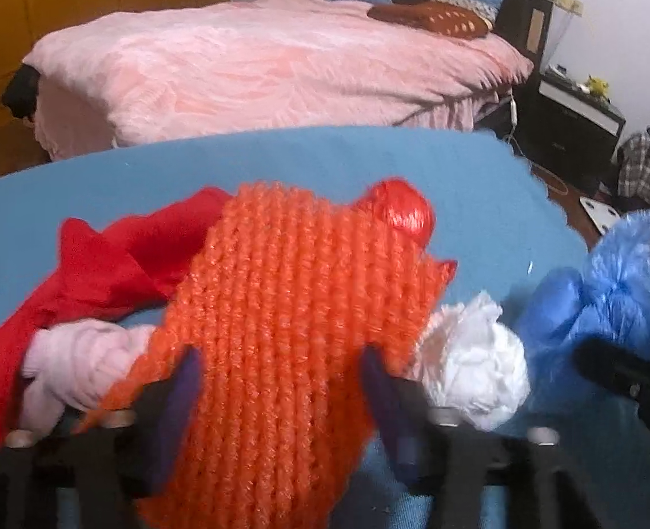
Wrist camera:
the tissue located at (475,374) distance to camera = 122 millimetres
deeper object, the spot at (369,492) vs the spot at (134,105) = the spot at (134,105)
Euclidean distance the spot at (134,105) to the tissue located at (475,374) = 447 millimetres
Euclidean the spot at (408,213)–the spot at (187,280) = 102 millimetres
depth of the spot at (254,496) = 87 millimetres
